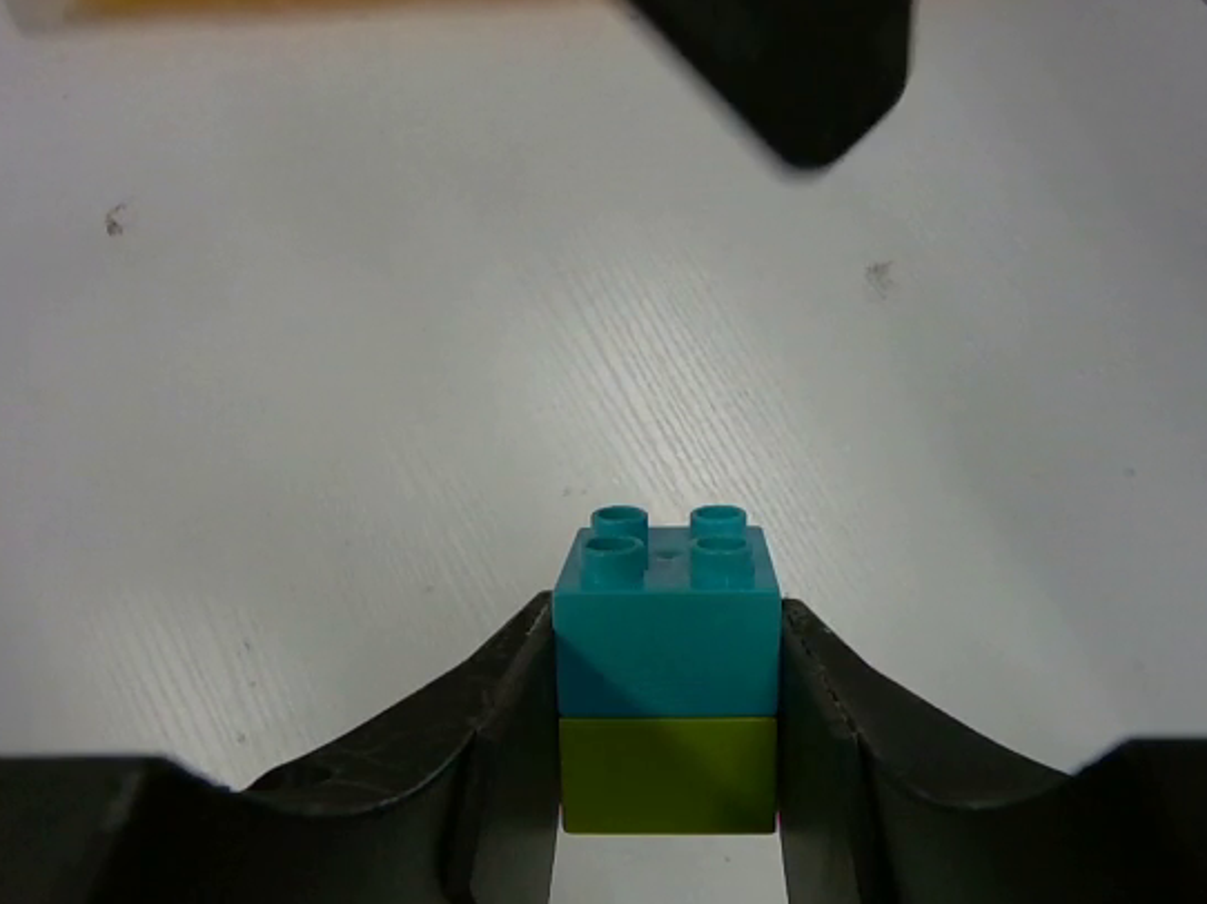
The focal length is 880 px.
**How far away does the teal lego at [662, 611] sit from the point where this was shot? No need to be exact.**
approximately 0.12 meters

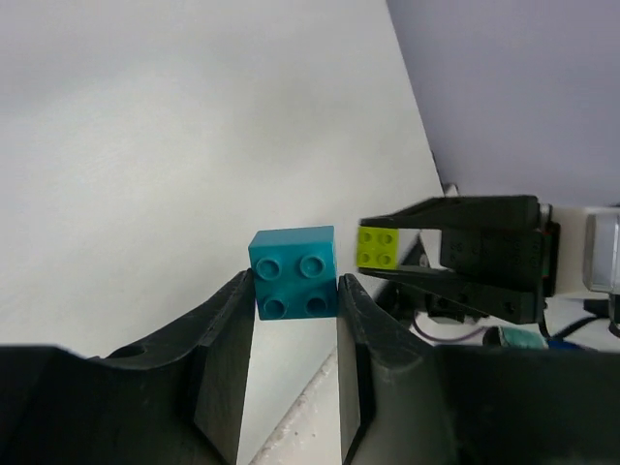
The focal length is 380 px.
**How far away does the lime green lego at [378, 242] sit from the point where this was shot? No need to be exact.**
approximately 0.29 meters

